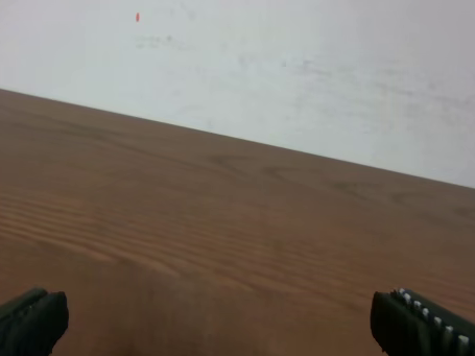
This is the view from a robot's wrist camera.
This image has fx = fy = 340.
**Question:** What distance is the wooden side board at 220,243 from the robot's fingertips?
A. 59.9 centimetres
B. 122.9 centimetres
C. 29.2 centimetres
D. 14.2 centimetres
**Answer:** C

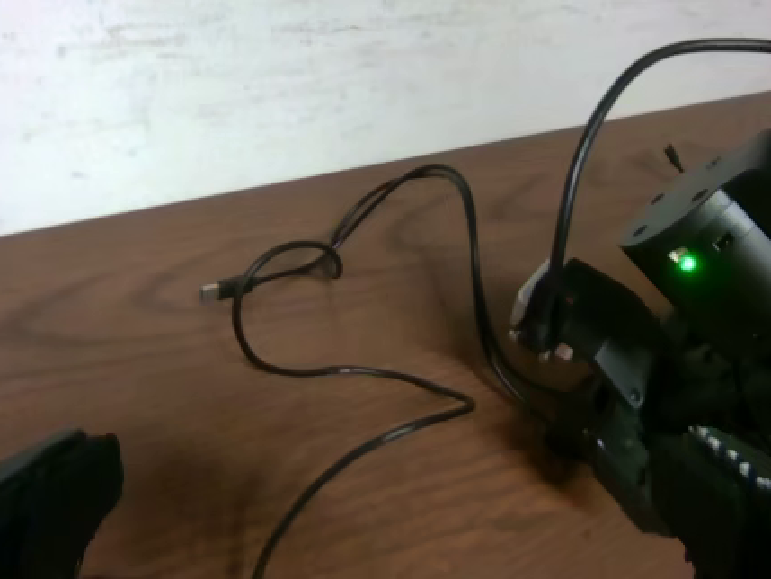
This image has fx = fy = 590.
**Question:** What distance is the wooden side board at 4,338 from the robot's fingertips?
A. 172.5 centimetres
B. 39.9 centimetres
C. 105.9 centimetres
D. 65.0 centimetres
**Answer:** B

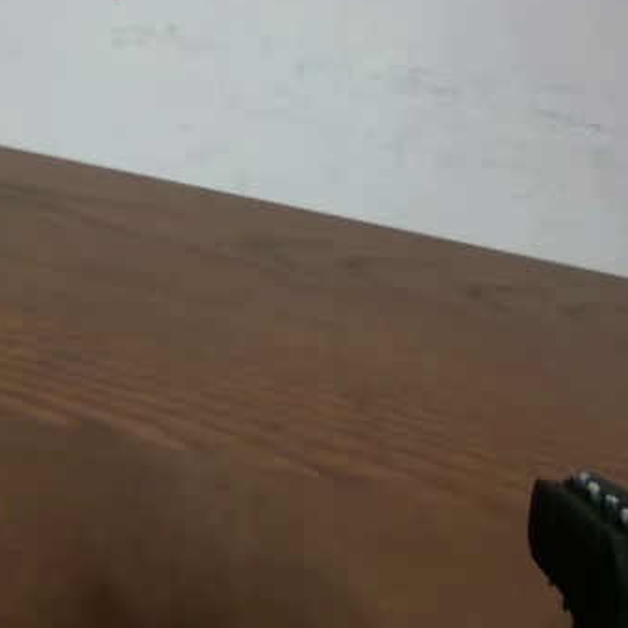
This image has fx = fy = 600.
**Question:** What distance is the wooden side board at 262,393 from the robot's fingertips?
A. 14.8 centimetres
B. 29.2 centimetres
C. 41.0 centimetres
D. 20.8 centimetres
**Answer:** B

